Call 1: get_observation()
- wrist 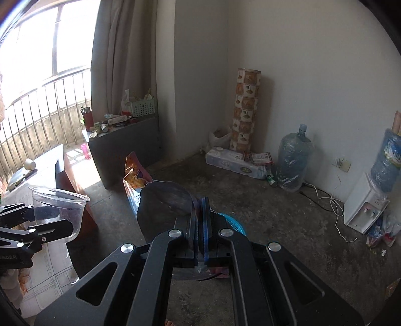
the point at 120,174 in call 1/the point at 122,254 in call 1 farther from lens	point at 120,174 in call 1
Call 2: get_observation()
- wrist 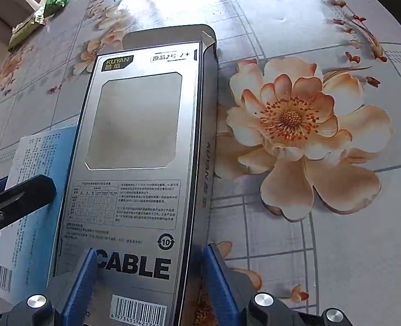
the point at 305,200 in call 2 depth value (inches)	4.9
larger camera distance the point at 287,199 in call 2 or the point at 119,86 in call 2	point at 119,86 in call 2
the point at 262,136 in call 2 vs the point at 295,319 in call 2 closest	point at 295,319 in call 2
